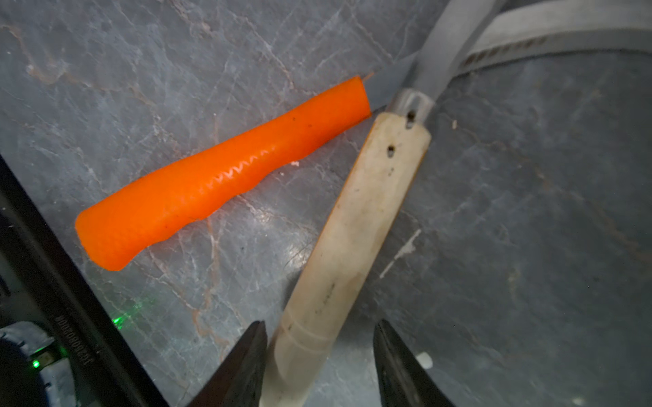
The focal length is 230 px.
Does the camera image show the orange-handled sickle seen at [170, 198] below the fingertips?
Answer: no
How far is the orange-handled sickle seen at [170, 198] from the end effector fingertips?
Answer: 3.3 in
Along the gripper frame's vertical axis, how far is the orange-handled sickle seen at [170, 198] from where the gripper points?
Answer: 1.8 in up
